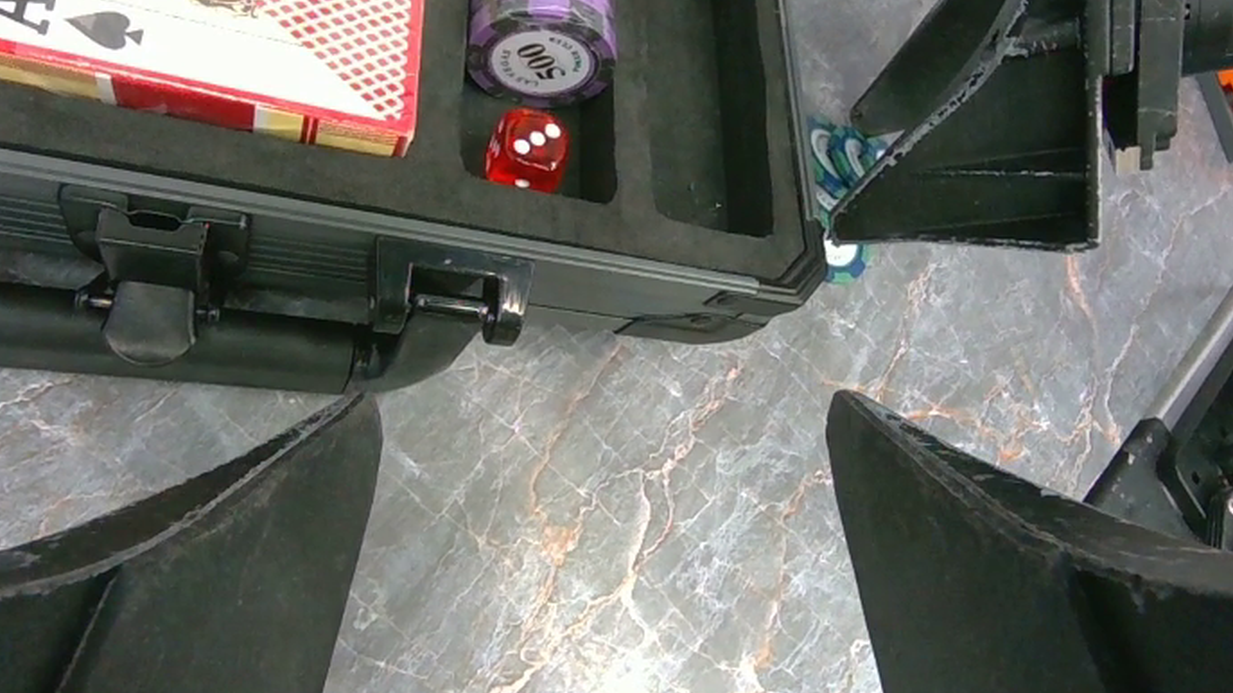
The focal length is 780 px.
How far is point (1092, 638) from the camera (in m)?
0.07
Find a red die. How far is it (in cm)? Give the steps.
Position in the image: (524, 153)
Edges: (490, 140), (566, 157)
Apparent span = sqrt((566 - 490)^2 + (157 - 140)^2) = 78 px
Physical span ≈ 2.0 cm
Depth = focal length * physical span / apparent span = 780 * 2.0 / 78 = 20.0 cm
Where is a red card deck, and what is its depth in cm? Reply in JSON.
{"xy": [196, 0], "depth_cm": 15.8}
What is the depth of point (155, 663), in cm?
7.5
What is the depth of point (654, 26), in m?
0.26
